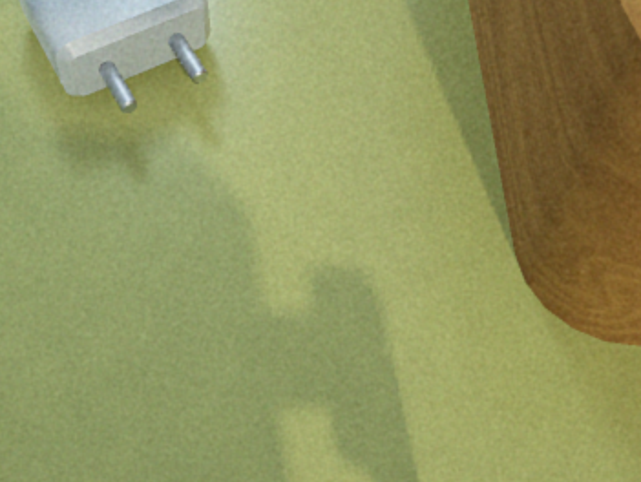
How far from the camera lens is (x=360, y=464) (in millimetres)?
185

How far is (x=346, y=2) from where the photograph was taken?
0.247 meters

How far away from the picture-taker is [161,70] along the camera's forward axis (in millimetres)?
234

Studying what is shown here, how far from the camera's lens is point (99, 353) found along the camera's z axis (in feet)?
0.638

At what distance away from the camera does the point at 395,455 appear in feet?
0.612

